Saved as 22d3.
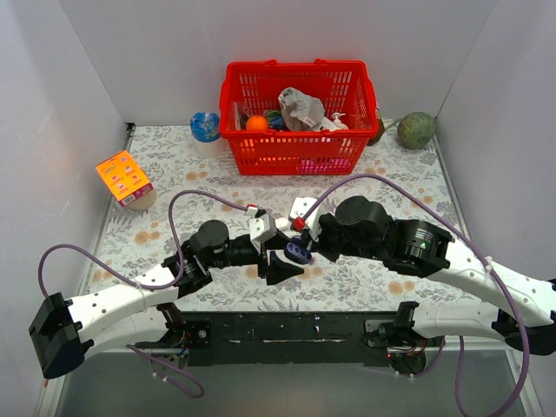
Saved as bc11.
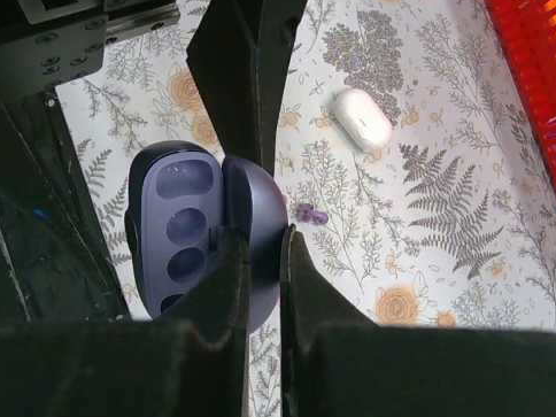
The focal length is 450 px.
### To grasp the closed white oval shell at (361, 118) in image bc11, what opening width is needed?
Something like 1.6 in.

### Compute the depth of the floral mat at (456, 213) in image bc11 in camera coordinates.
It's about 18.4 in away.

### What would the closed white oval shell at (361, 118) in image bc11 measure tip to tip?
Approximately 2.7 in.

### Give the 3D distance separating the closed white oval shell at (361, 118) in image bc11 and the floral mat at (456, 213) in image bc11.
I get 5.7 in.

